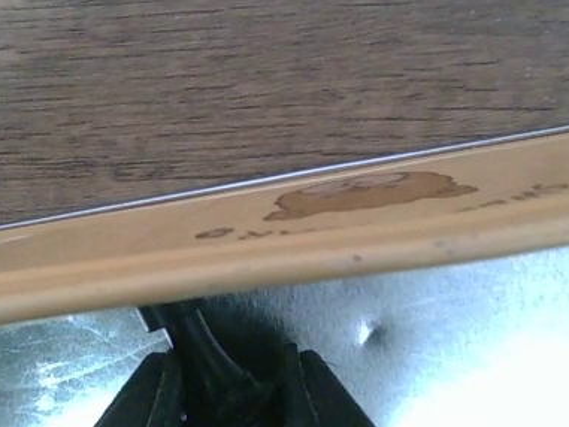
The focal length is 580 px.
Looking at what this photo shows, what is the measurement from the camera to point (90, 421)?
0.103 meters

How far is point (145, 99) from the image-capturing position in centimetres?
9.7

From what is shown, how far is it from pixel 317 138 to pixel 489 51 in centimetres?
3.2

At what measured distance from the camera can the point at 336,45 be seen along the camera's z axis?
9.8 cm

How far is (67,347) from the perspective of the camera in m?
0.101

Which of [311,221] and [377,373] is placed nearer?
[311,221]

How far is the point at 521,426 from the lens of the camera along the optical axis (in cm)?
10.9

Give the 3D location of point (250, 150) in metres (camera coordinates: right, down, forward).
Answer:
(-0.006, -0.011, 0.100)

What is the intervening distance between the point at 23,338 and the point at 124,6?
0.061 metres

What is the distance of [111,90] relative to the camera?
0.317 feet

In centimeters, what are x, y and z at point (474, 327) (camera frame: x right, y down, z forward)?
(3.2, 2.0, 10.6)

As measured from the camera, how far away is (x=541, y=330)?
0.350ft

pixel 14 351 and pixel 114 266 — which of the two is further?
pixel 14 351

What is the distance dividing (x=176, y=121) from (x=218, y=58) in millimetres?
13

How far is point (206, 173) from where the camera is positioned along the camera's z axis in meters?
0.100

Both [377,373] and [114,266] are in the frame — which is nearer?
[114,266]

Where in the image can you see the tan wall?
(239, 235)

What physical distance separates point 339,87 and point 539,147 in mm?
33
